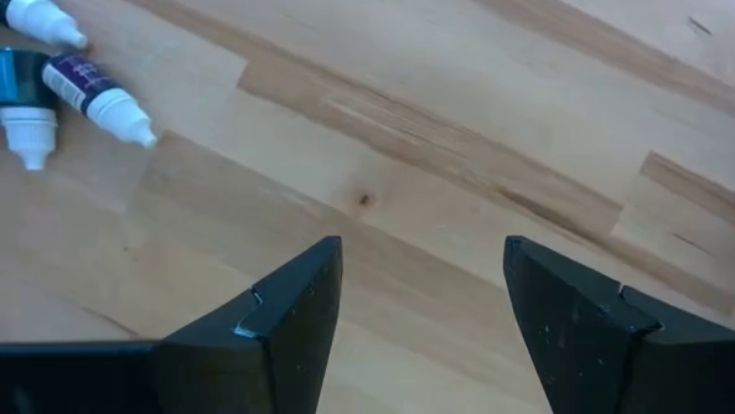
<question>To tap the labelled bottle at column 72, row 74 on the edge nearest to the gripper, which edge should the gripper aim for, right or left as seen by the camera?</question>
<answer>right</answer>
<question>To move the white cap at column 29, row 122 farther from the middle of the picture, which way would it have to go, right or left?</question>
<answer>left</answer>
<question>With the camera's leftward direction counted as positive, is the sideways correction the gripper needs to line up with the labelled bottle at column 72, row 74 negative or positive?</question>
<answer>positive</answer>
